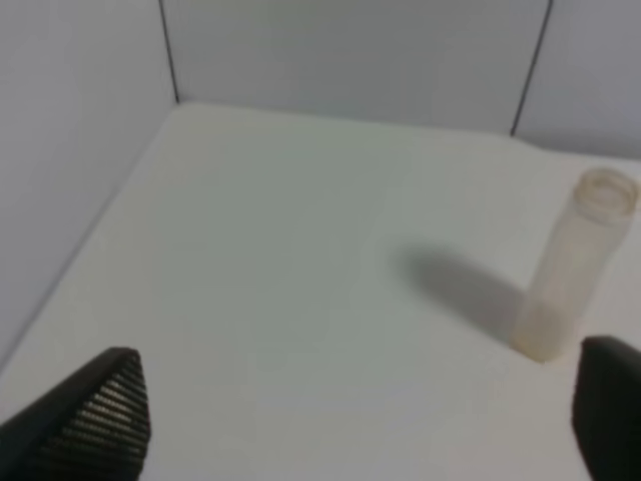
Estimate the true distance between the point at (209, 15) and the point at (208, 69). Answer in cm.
6 centimetres
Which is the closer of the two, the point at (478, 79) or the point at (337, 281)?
the point at (337, 281)
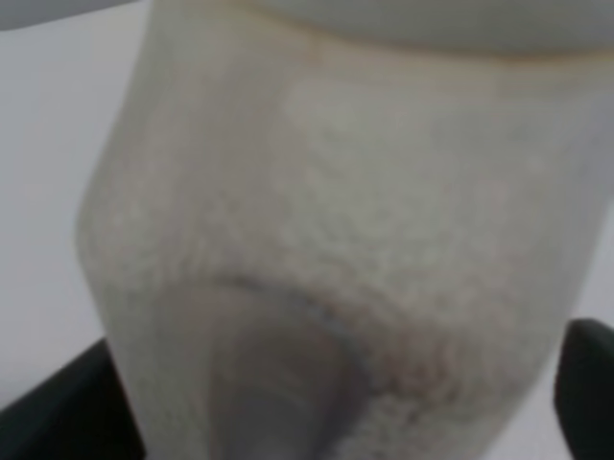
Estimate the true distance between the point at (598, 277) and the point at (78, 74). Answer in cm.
20 centimetres
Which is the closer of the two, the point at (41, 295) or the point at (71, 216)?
the point at (41, 295)
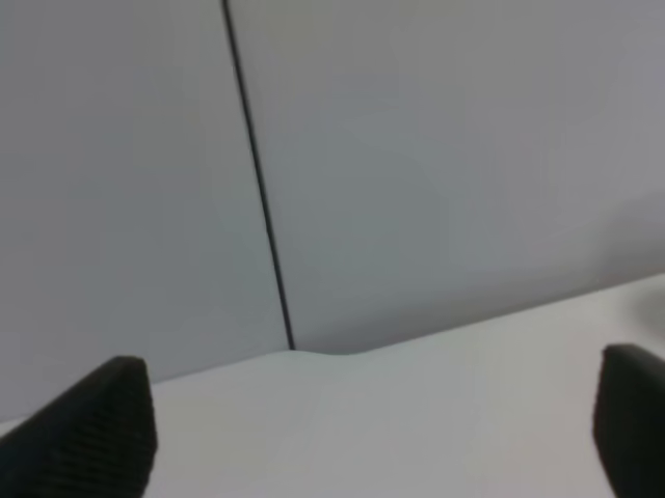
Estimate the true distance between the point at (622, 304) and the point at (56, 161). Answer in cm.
40 centimetres
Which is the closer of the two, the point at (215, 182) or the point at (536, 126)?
the point at (215, 182)
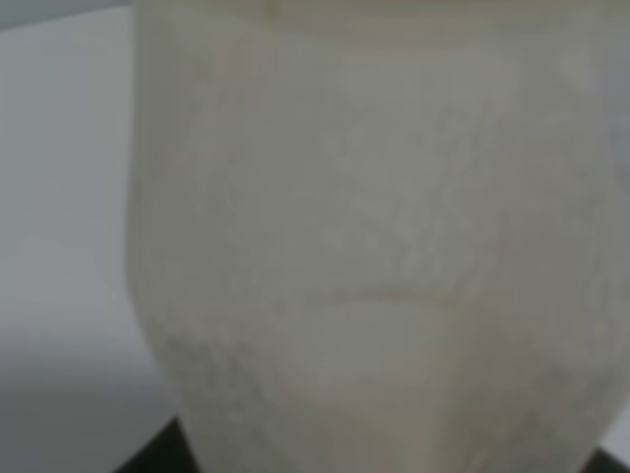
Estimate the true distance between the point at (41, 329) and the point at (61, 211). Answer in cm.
4 centimetres
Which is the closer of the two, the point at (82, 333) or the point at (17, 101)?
the point at (82, 333)
